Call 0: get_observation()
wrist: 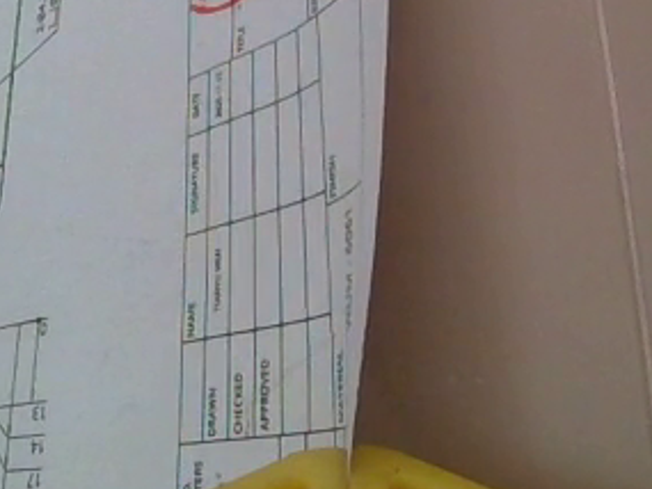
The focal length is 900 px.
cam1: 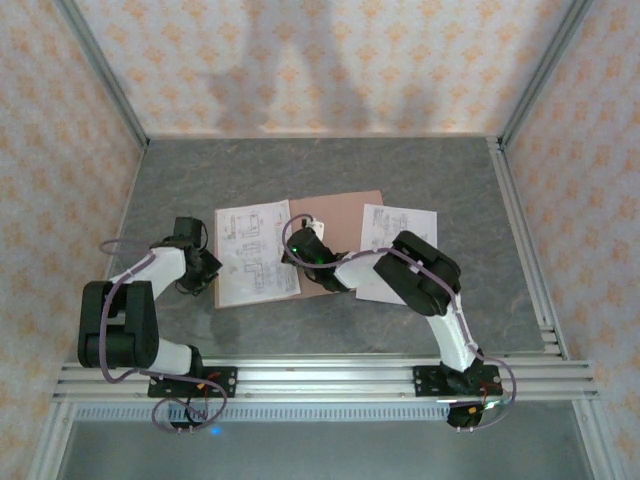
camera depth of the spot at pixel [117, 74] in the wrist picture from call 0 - 5.8 inches
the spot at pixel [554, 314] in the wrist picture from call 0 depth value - 3.8 inches
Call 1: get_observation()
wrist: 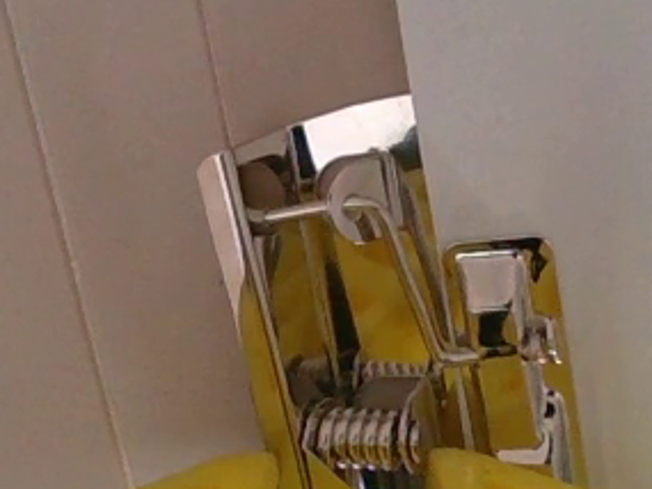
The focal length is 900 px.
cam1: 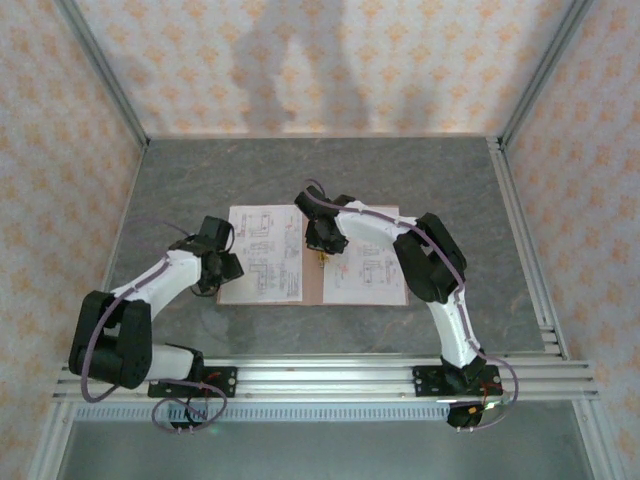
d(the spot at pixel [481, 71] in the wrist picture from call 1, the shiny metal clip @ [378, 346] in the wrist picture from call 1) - 1.2 inches
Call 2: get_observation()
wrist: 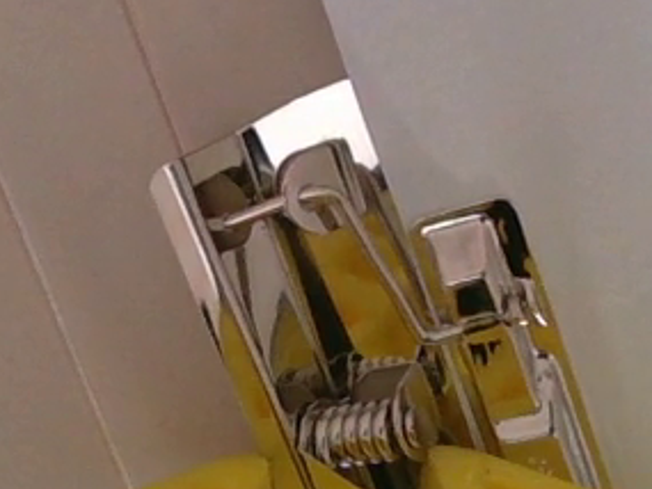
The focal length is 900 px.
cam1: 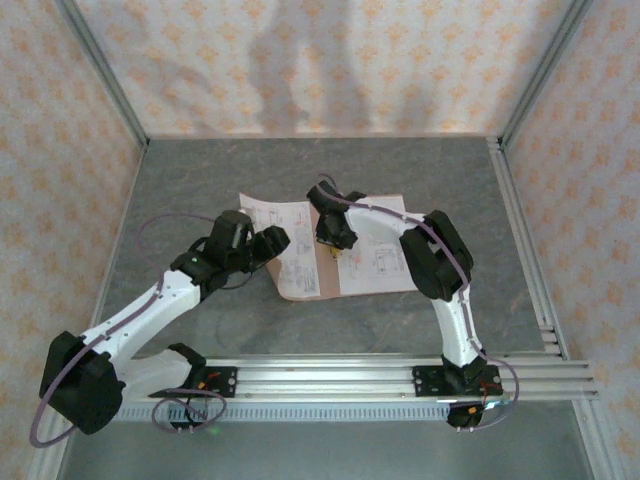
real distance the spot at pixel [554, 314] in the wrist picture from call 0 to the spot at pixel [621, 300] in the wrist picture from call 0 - 0.3 inches
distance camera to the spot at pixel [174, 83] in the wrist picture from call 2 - 3.5 inches
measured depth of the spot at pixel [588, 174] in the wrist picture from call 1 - 3.3 inches
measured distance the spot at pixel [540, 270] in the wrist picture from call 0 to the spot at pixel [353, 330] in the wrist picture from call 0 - 0.9 inches
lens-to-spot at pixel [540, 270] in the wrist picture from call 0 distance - 3.9 inches
